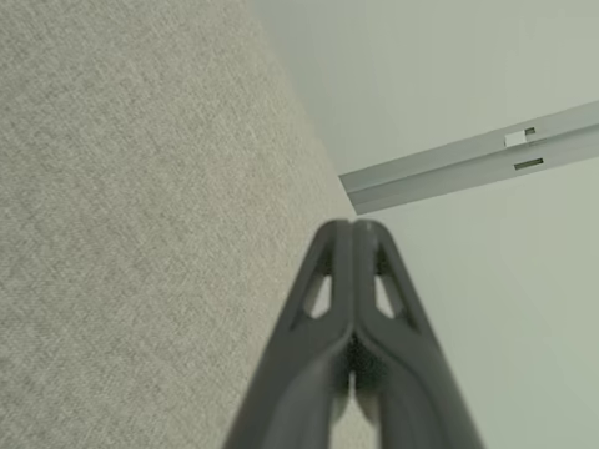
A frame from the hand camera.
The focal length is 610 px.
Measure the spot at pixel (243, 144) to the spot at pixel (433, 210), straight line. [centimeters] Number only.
53.6
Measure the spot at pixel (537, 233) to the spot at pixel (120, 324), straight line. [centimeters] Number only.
69.8
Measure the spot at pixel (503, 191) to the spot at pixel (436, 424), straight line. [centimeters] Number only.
74.6
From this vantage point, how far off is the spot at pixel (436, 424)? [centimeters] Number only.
6.5
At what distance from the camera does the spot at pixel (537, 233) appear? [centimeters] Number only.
79.3
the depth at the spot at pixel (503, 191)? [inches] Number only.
30.2
